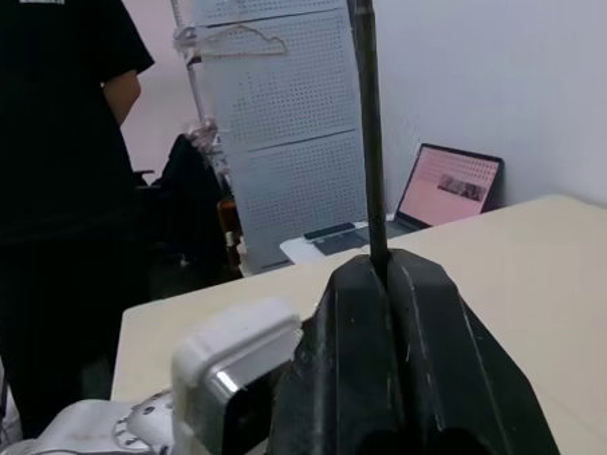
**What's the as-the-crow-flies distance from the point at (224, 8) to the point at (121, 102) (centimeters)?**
34.7 centimeters.

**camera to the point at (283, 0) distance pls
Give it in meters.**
1.232 meters.

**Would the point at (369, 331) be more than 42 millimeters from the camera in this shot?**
Yes.

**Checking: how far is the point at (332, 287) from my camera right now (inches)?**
3.1 inches.

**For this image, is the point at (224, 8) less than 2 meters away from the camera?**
Yes.

